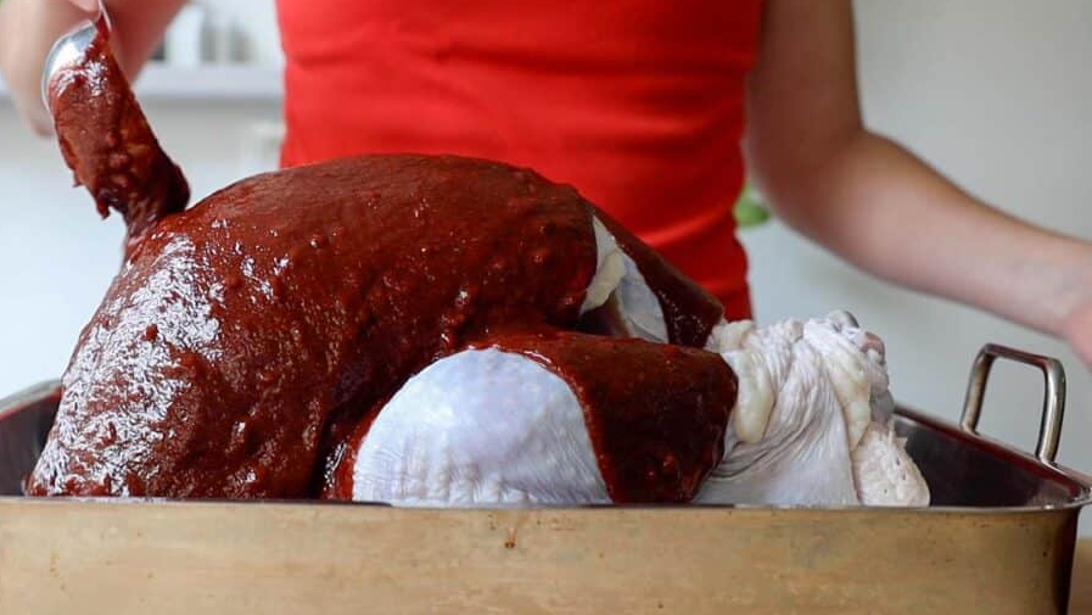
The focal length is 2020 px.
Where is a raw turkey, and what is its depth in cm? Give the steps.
Pixel: (435, 348)
Opposite edges: (112, 294), (891, 428)
Apparent span = √((891 - 112)² + (428 - 294)²) = 790 px
Real span ≈ 30.3 cm
Distance from the camera = focal length × real span / apparent span = 2020 × 30.3 / 790 = 77.5 cm
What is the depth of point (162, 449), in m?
0.753
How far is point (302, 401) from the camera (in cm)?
76.0
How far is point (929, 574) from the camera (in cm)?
69.3
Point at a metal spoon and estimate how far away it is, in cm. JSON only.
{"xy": [72, 46], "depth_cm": 81.3}
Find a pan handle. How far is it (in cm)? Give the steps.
Pixel: (1047, 407)
Opposite edges: (974, 364), (1062, 423)
Apparent span = √((1062 - 974)² + (423 - 364)²) = 106 px
Real span ≈ 4.2 cm
Distance from the camera = focal length × real span / apparent span = 2020 × 4.2 / 106 = 80.0 cm
